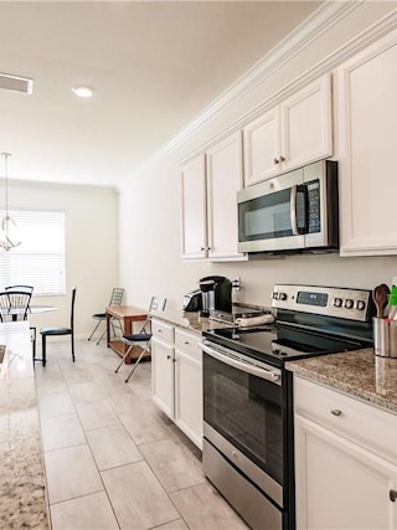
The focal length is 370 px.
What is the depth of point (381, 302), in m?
1.640
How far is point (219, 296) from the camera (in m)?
2.975
